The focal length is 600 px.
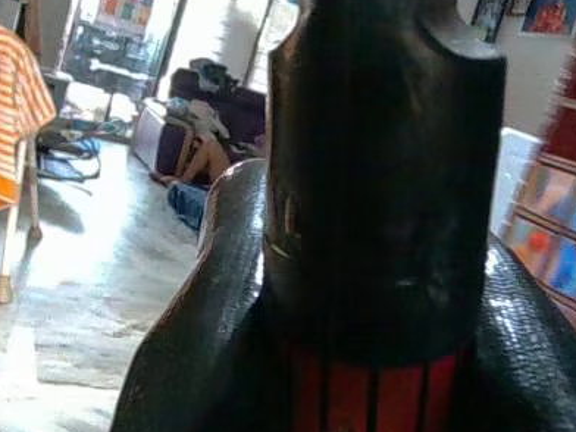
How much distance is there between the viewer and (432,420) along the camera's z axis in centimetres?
6.0

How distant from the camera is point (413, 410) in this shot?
5.9 cm

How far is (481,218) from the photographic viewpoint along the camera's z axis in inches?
2.29

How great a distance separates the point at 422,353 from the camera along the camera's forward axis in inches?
2.27

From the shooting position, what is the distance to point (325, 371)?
0.059 m

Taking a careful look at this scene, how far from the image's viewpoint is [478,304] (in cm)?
6.0

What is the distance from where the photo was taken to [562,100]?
1.907 feet

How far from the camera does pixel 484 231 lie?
0.194ft

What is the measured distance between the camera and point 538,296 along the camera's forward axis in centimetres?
6.5
